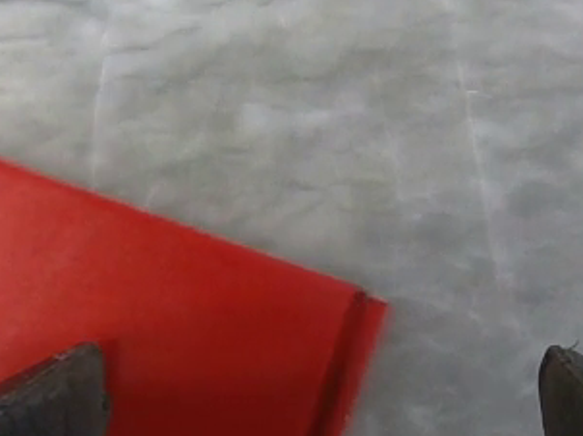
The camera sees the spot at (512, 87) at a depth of 20 centimeters.
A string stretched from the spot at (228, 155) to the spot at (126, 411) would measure 7 centimeters.
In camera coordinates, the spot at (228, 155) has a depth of 19 centimeters.
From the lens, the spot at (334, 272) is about 19 centimeters away.
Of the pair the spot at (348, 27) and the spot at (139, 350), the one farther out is the spot at (348, 27).
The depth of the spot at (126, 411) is 16 centimeters.
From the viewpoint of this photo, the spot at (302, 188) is 19 centimeters away.
